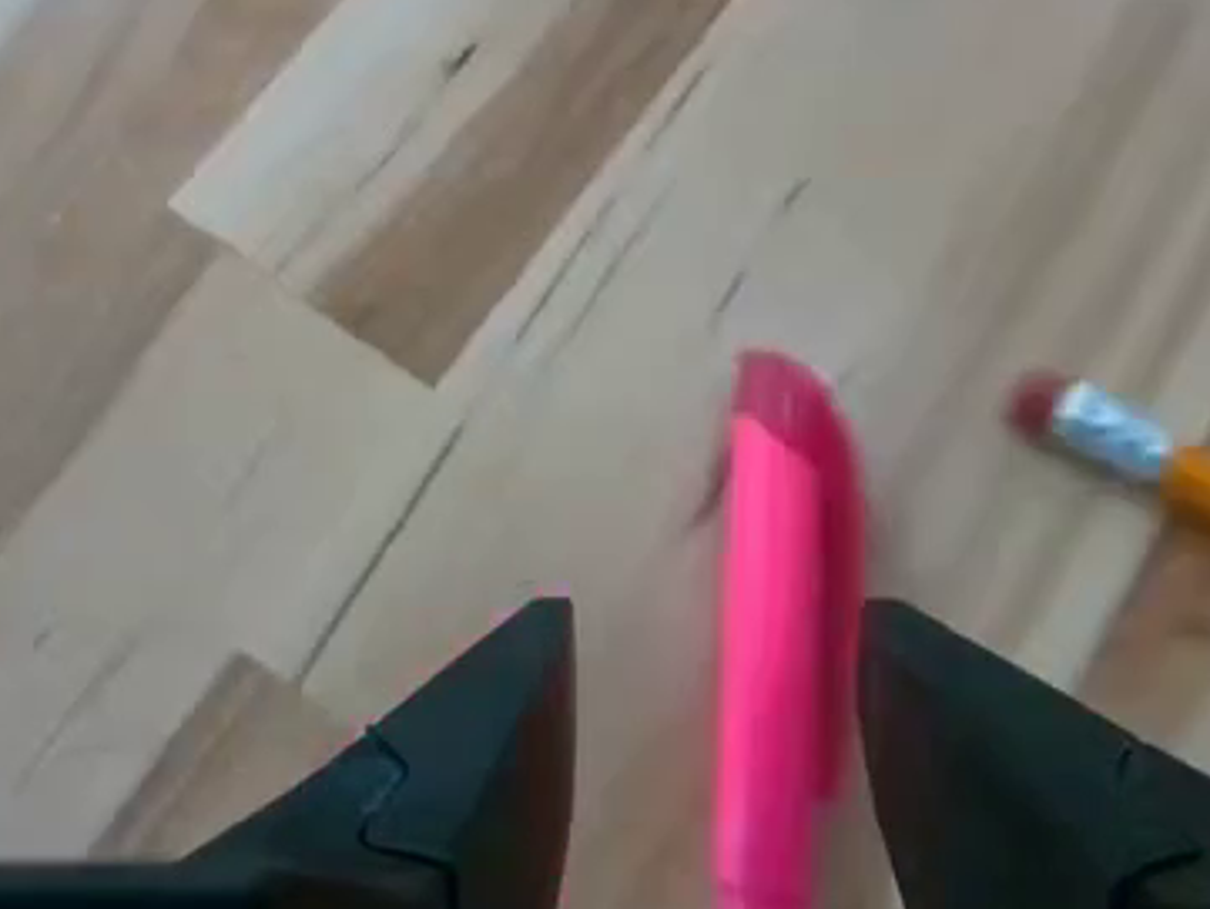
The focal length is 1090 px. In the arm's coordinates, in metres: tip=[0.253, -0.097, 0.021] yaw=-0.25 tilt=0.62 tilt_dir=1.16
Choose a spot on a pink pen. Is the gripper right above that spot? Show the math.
Pink pen: at (792, 575)
Spot straight below the gripper: (691, 676)
Error right in the image ≈ 0.011 m
Error up in the image ≈ 0.011 m
Image right, in the arm's axes = (cos(yaw), sin(yaw)) = (cos(-0.25), sin(-0.25)) = (0.969, -0.247)
Image up, in the arm's axes = (-sin(yaw), cos(yaw)) = (0.247, 0.969)
Move = error right × image right + error up × image up = 0.011 × (0.969, -0.247) + 0.011 × (0.247, 0.969) = (0.013, 0.008) m
Goal = tip + move = (0.253, -0.097) + (0.013, 0.008) = (0.266, -0.089) m
Distance to move = √(0.013² + 0.008²) = 0.015 m
Lined up (within 0.02 m)? 0.015 < 0.02, so yes
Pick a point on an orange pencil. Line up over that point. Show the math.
Orange pencil: at (1067, 414)
Spot straight below the gripper: (691, 676)
Error right in the image ≈ 0.048 m
Error up in the image ≈ 0.033 m
Image right, in the arm's axes = (cos(yaw), sin(yaw)) = (cos(-0.25), sin(-0.25)) = (0.969, -0.247)
Image up, in the arm's axes = (-sin(yaw), cos(yaw)) = (0.247, 0.969)
Move = error right × image right + error up × image up = 0.048 × (0.969, -0.247) + 0.033 × (0.247, 0.969) = (0.055, 0.020) m
Goal = tip + move = (0.253, -0.097) + (0.055, 0.020) = (0.308, -0.077) m
Distance to move = √(0.055² + 0.020²) = 0.059 m
Lined up to begin with (within 0.02 m)? 0.059 ≥ 0.02, so no
